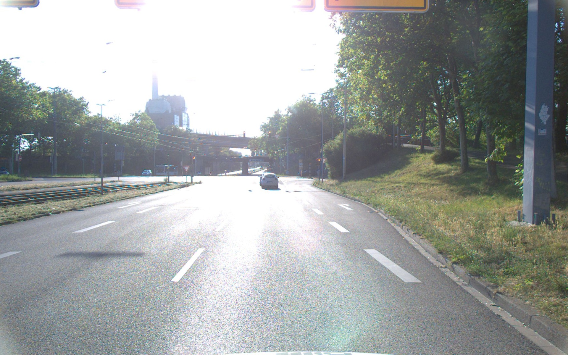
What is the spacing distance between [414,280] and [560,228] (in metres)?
4.53

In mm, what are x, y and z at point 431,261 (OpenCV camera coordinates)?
(2527, 1472, 8438)

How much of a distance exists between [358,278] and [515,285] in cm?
209

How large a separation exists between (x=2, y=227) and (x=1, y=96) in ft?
222

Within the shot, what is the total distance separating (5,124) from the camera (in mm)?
75219

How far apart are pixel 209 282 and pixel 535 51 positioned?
367 inches

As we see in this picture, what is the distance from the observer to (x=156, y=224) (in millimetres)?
14154

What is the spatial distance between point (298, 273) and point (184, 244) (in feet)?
11.9

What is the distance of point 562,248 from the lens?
7.52 meters

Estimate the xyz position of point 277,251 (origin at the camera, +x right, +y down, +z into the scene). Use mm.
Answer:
(-222, 1450, 9456)

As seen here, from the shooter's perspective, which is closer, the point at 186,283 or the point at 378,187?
the point at 186,283

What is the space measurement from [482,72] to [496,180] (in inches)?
400

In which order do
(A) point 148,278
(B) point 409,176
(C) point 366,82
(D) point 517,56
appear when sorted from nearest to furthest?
(A) point 148,278 → (D) point 517,56 → (C) point 366,82 → (B) point 409,176

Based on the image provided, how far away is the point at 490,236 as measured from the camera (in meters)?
9.16

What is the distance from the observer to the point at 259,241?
424 inches

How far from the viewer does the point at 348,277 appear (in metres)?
7.03

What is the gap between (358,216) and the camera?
58.0ft

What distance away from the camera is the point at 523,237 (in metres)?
9.29

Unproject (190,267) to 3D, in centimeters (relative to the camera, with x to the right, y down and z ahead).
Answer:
(-159, 144, 777)

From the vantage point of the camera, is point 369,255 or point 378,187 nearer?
point 369,255

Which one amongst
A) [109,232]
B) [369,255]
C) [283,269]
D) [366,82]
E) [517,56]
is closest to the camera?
[283,269]

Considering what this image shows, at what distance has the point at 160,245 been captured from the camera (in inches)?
394
